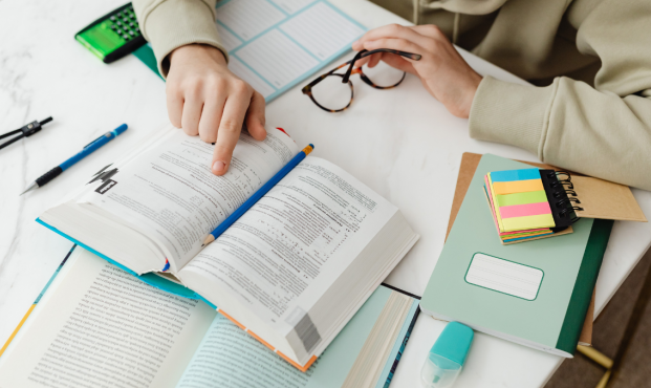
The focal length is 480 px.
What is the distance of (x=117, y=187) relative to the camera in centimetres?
57

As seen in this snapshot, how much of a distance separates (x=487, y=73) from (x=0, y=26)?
87 centimetres

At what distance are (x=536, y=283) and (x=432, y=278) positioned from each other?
12 centimetres

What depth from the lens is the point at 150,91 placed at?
79 centimetres

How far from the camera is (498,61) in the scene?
1002 mm

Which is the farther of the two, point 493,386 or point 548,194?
point 548,194

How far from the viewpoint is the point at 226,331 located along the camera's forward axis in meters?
0.53

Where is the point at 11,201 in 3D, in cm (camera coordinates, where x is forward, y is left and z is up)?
(65, 43, -1)

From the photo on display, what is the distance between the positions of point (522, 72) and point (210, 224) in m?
0.76

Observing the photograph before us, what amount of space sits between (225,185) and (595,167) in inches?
20.0

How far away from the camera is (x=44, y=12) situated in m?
0.88

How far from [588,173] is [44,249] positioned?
742mm

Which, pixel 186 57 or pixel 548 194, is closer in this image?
pixel 548 194

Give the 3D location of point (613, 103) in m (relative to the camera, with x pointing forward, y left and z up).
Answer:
(0.70, -0.42, 0.13)

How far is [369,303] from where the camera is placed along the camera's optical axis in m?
0.58

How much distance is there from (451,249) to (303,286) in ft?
0.67

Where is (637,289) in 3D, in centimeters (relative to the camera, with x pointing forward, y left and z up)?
(133, -87, -27)

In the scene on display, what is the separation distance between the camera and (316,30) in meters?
0.89

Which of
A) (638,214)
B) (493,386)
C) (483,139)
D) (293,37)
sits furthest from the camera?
(293,37)

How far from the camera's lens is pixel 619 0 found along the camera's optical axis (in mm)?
741

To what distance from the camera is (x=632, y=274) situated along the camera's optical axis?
136cm

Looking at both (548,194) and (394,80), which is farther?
(394,80)

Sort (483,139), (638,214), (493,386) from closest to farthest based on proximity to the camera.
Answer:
(493,386) → (638,214) → (483,139)
